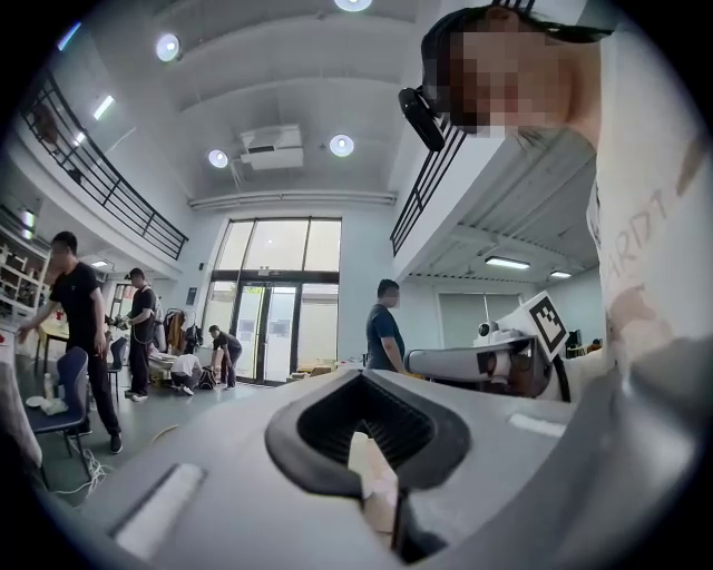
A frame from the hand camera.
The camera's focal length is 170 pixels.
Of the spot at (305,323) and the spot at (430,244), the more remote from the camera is the spot at (305,323).
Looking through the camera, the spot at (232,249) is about 3.8m away.
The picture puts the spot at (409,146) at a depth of 2.7m.
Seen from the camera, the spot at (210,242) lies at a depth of 3.5m.
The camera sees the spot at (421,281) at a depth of 3.6m.
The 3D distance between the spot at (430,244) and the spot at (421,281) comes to 1.8m.
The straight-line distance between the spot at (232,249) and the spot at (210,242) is 0.6m.
